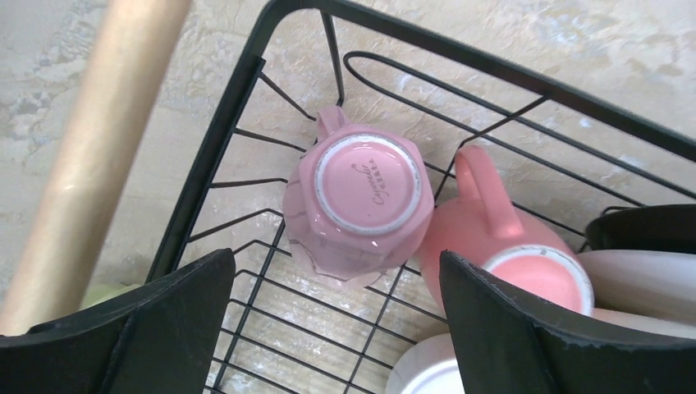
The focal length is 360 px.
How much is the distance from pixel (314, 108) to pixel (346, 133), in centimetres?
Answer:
About 13.8 centimeters
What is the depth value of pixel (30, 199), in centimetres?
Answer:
About 30.9 centimeters
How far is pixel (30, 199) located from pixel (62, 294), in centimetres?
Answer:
About 28.6 centimeters
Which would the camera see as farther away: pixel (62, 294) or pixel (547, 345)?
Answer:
Pixel (62, 294)
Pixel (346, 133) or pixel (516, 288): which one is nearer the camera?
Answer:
Pixel (516, 288)
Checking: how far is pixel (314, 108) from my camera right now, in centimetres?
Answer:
About 29.0 centimeters
